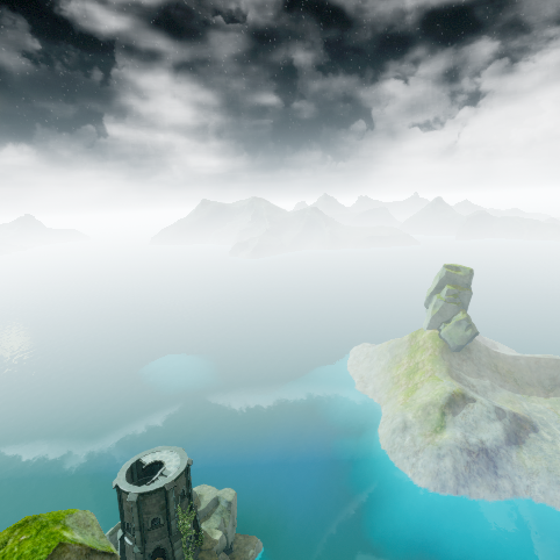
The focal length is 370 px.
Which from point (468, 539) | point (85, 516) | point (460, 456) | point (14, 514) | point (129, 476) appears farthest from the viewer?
point (14, 514)

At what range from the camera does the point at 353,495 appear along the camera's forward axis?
61.1 meters

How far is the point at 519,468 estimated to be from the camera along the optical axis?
177 ft

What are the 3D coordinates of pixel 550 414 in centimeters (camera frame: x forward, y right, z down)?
(6396, 4769, 2341)

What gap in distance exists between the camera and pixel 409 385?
7428 centimetres

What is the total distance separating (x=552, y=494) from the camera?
50177 millimetres

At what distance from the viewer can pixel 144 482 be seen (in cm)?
4424

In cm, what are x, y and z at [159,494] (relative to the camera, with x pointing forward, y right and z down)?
(3982, -1141, 2077)

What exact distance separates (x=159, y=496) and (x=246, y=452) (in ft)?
136

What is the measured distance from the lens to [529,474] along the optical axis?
52.8m

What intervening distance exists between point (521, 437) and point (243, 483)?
47.9m

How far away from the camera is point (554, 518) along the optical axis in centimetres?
4855

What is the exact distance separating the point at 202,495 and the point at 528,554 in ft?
132

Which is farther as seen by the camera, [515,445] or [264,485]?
[264,485]

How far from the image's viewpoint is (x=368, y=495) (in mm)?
59817

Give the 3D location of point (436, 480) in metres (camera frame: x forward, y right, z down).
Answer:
(54.96, 22.93, 28.69)

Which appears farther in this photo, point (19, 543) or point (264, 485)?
point (264, 485)

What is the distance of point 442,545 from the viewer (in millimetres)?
49571

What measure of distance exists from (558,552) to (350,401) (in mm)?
41051

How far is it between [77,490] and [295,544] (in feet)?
154

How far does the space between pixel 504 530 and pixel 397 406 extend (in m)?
24.4

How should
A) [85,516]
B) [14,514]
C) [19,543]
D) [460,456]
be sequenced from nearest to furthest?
1. [19,543]
2. [85,516]
3. [460,456]
4. [14,514]
